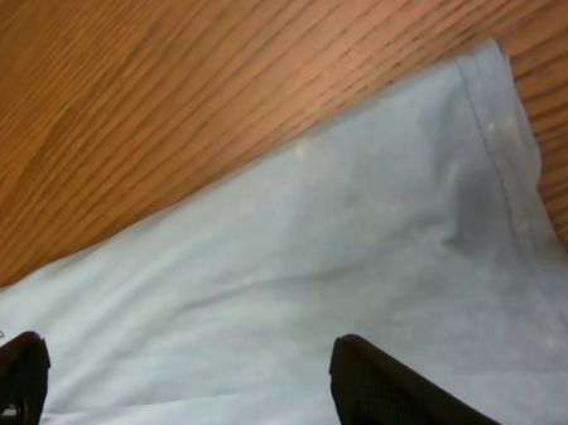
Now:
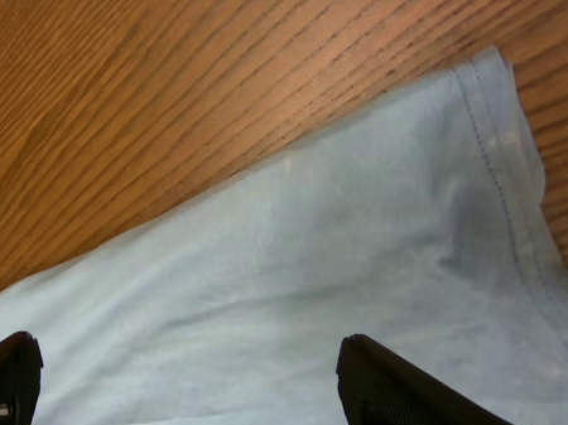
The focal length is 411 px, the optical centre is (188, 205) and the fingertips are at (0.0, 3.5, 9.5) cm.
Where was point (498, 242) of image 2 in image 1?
[497, 220]
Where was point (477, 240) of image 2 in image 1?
[478, 219]
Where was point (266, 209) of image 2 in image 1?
[280, 195]
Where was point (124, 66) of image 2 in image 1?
[145, 61]
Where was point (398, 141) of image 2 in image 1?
[404, 128]
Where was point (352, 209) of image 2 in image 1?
[361, 193]
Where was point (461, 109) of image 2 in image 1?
[462, 97]
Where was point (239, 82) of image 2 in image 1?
[254, 76]
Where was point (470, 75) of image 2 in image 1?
[470, 65]
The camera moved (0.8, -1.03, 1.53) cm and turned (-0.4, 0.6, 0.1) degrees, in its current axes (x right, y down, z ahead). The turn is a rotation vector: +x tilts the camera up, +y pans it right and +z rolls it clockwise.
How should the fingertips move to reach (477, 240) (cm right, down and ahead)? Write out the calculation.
Same point in image 1: (478, 219)
Lens distortion: small
Corrected for the turn = (478, 219) rotated by (0.4, -0.6, -0.1) degrees = (472, 216)
Shift in y = 216 - 240 = -24 px
Pixels from centre = 216 - 205 = 11 px
Depth = (focal length * move down - pixels from centre * move ahead) / shift = (411 * (-1.03) - 11 * 1.53) / (-24) = (-423.33 - 16.83) / (-24) = -440.16 / (-24) = 18.3 cm
Right of the camera ~ 13.1 cm
Down from the camera ~ 1.6 cm
From the fingertips = (right, down, depth) - fingertips = (13.1, 1.6, 18.3) - (0.0, 3.5, 9.5) = (13.1, -1.9, 8.8) cm
Would closing now pinch that exact spot? no
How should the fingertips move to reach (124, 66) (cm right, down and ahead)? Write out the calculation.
Same point in image 1: (145, 61)
Lens distortion: small
Corrected for the turn = (145, 61) rotated by (0.4, -0.6, -0.1) degrees = (140, 58)
Shift in x = 140 - 124 = 16 px
Pixels from centre = 140 - 188 = -48 px
Depth = (focal length * move right - pixels from centre * move ahead) / shift = (411 * 0.8 - (-48) * 1.53) / 16 = (328.8 - (-73.44)) / 16 = 402.24 / 16 = 25.1 cm
Right of the camera = (x - centre x) * depth / focal length = (124 - 188) * 25.1 / 411 = -3.9 cm
Down from the camera = (y - centre y) * depth / focal length = (66 - 205) * 25.1 / 411 = -8.5 cm
From the fingertips = (right, down, depth) - fingertips = (-3.9, -8.5, 25.1) - (0.0, 3.5, 9.5) = (-3.9, -12.0, 15.6) cm
Would closing now pinch that exact spot? no
